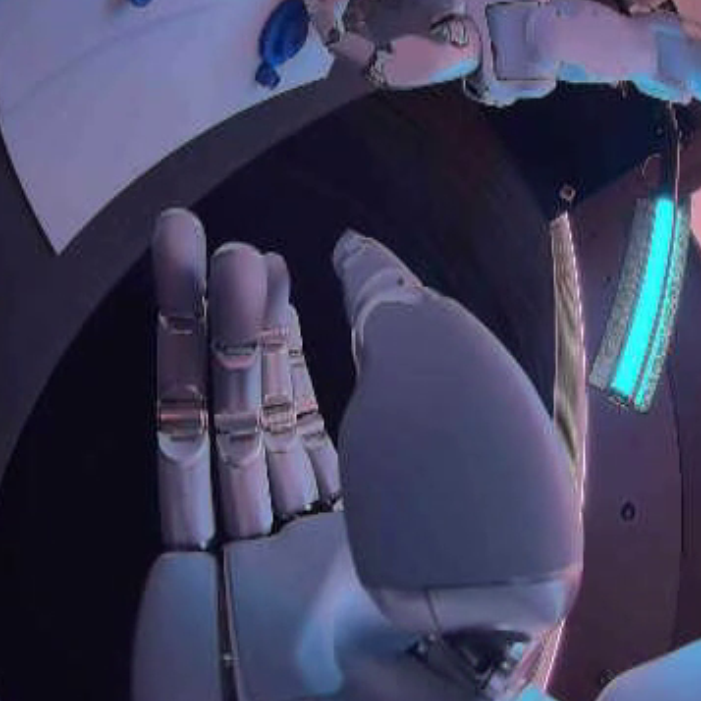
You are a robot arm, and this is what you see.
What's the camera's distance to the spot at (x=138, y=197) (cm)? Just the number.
18.4

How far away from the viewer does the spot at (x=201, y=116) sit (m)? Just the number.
0.185

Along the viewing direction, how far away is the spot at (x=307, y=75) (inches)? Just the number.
11.1

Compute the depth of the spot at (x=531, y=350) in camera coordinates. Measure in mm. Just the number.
1461

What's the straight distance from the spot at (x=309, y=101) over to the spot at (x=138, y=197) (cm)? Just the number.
30.2

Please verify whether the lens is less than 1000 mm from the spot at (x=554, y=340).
no

